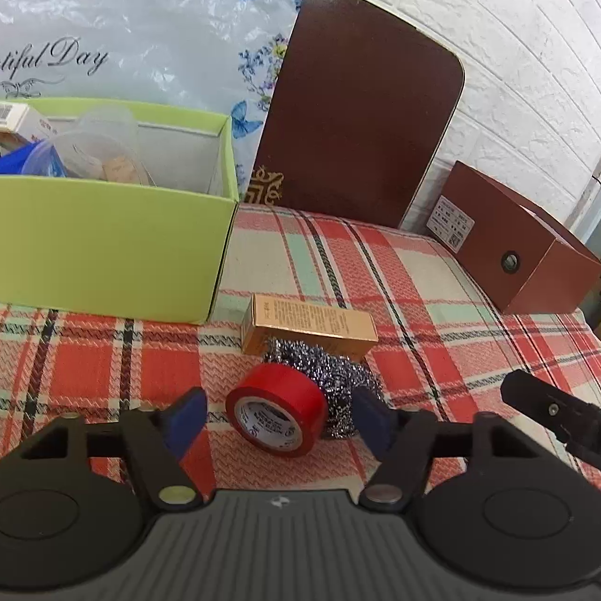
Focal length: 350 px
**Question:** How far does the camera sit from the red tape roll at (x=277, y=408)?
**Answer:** Approximately 14.9 centimetres.

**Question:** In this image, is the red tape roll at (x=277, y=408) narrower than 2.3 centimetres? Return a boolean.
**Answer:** False

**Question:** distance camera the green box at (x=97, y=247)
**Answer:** Approximately 15.5 centimetres.

